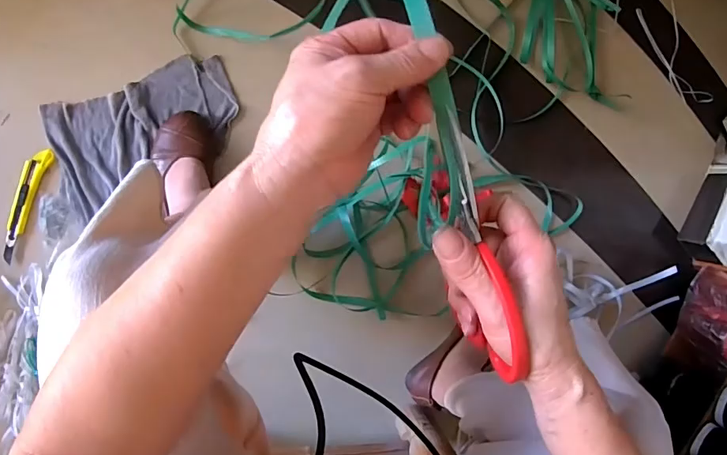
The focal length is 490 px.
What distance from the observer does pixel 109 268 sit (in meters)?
0.268

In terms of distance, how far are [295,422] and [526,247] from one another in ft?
1.965

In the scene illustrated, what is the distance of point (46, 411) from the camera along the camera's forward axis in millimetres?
188

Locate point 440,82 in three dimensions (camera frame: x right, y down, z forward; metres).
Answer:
(0.041, -0.079, 0.252)

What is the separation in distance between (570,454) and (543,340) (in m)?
0.094

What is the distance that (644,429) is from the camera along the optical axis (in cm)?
34.2

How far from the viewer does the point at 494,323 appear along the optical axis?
9.99 inches

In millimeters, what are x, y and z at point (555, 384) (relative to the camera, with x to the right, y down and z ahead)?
(114, 88, 259)

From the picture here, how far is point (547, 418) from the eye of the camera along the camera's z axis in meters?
0.278

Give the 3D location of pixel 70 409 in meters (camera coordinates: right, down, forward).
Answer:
(-0.139, 0.081, 0.187)

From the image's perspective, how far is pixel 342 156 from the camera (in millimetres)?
233

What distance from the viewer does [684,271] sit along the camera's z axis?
0.858m

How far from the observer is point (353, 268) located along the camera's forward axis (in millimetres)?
719

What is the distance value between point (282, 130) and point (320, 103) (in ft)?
0.070

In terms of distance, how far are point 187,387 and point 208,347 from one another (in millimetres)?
25

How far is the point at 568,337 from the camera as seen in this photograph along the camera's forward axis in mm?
260
